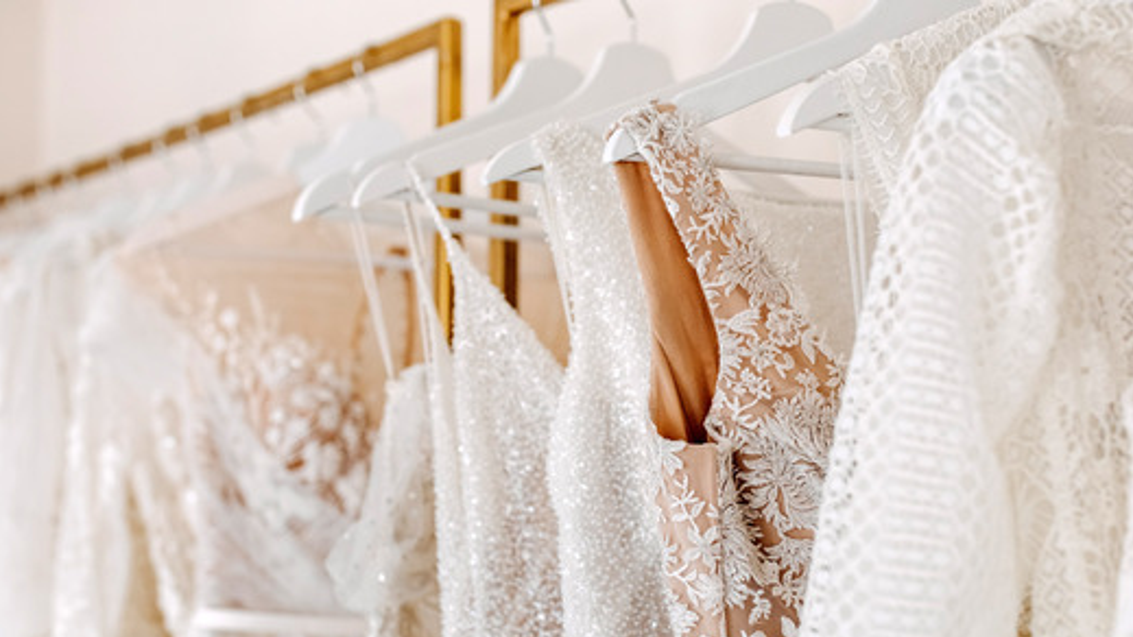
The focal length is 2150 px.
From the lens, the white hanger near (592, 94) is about 68.0 in away.
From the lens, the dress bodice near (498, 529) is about 62.2 in away.
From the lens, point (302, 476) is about 74.2 in away.
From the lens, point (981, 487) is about 46.5 in away.
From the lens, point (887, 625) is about 46.4 in away.
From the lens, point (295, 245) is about 77.6 in away.
